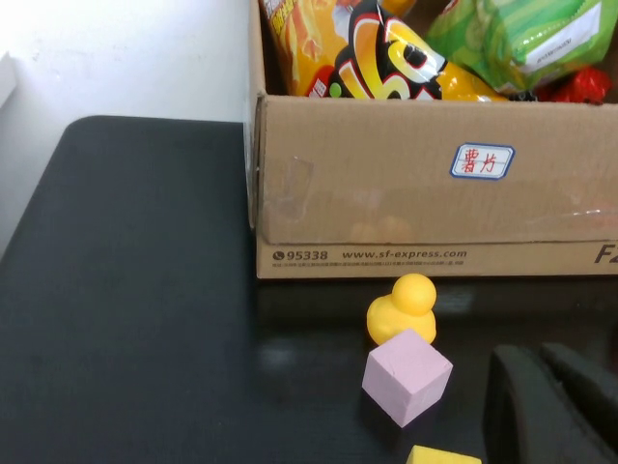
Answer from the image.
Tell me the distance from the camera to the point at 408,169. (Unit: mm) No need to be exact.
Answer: 379
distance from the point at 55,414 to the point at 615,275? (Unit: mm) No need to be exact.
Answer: 439
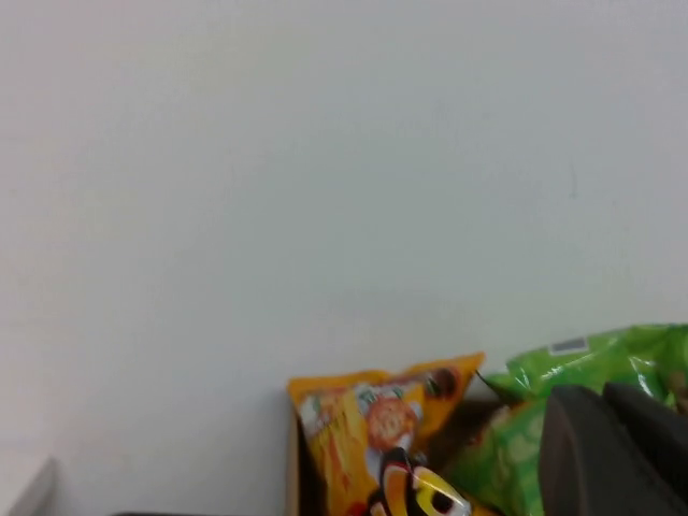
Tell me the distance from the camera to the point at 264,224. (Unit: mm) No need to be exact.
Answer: 579
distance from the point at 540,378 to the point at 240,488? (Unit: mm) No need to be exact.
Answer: 320
